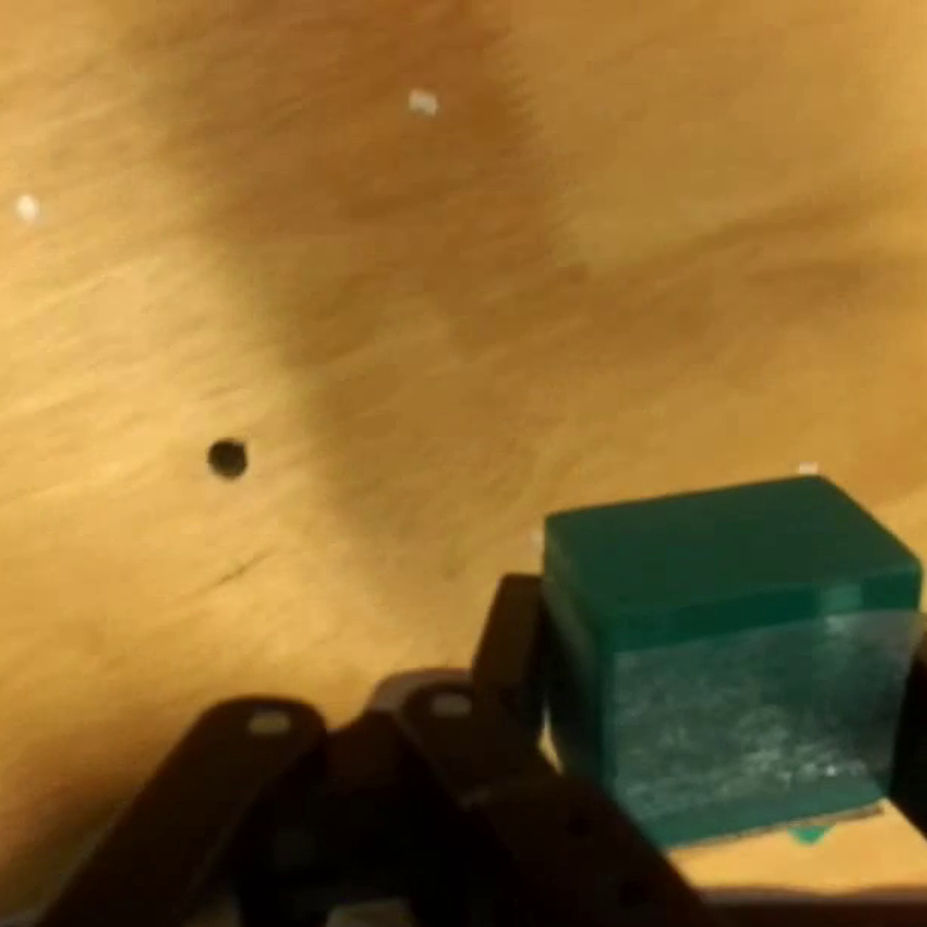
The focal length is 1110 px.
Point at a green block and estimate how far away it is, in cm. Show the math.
Location: (738, 668)
Endpoints: (566, 688), (922, 635)
Apparent span = sqrt((922 - 566)**2 + (688 - 635)**2) = 360 px
Physical span ~ 4.4 cm
Distance = focal length * physical span / apparent span = 1110 * 4.4 / 360 = 13.6 cm
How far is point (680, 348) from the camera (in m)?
0.252
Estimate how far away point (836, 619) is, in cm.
13.5
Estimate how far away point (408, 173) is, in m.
0.233
